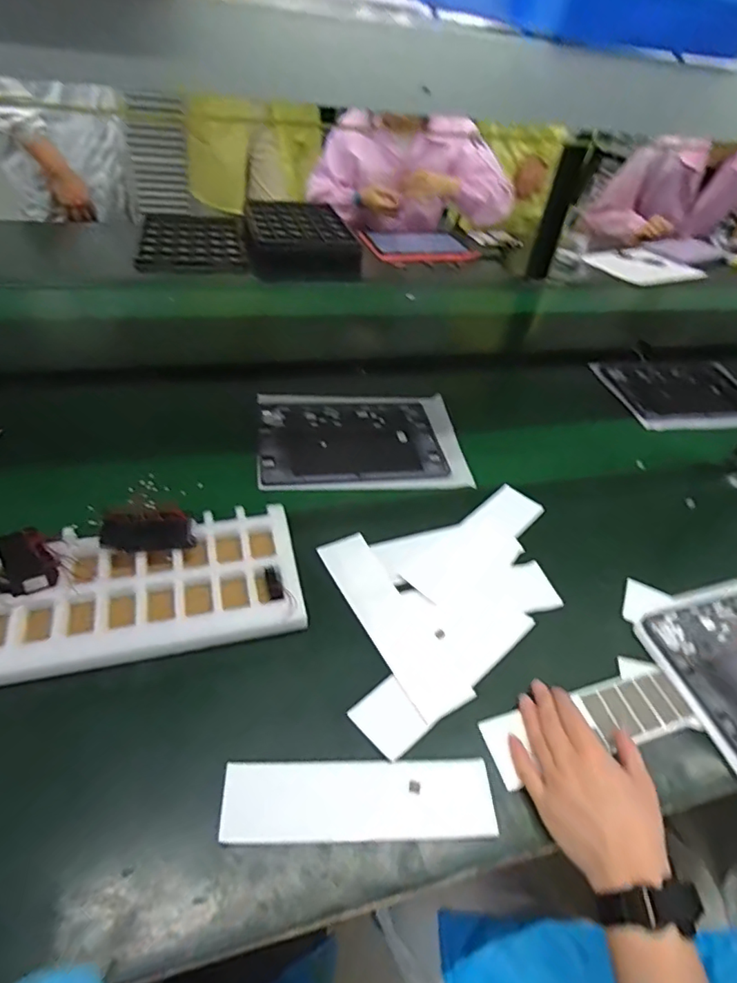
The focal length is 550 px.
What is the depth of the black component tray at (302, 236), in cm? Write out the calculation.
Edges: (244, 243), (360, 243)
Real size ≈ 27.5 cm
Size in the image = 360 − 244 = 116 px
Depth = focal length × real size ÷ size in the image = 550 × 27.5 ÷ 116 = 130.4 cm
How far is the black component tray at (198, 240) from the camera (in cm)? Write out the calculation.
Edges: (138, 242), (245, 245)
Real size ≈ 25.0 cm
Size in the image = √((245 − 138)² + (245 − 242)²) = 107 px
Depth = focal length × real size ÷ size in the image = 550 × 25.0 ÷ 107 = 128.5 cm
